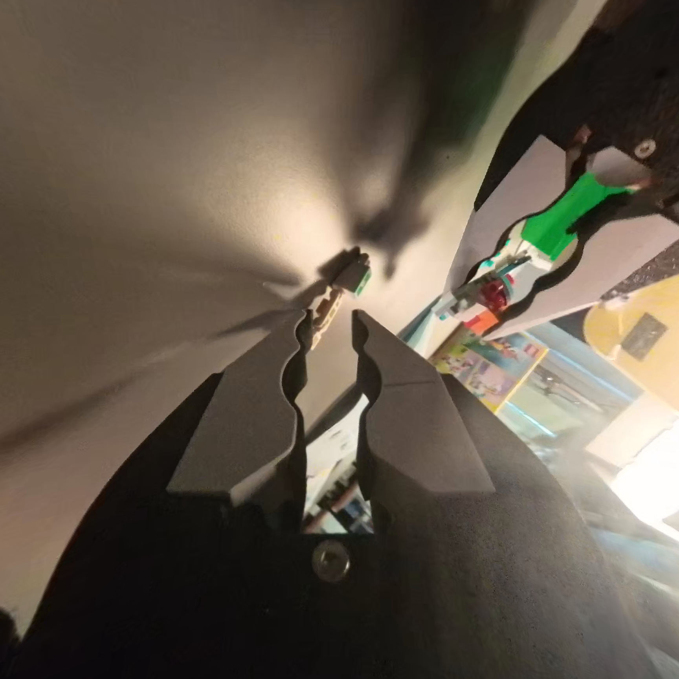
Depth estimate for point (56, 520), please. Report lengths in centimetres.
It's roughly 11.5 cm from the lens.
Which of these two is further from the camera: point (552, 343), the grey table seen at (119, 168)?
It's point (552, 343).
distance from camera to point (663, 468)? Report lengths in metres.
Approximately 0.576 m.
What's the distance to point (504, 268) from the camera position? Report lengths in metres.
Somewhere near 0.188 m.
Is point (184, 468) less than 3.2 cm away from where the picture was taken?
No.
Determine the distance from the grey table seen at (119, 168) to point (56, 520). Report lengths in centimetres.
They're about 12.9 cm apart.
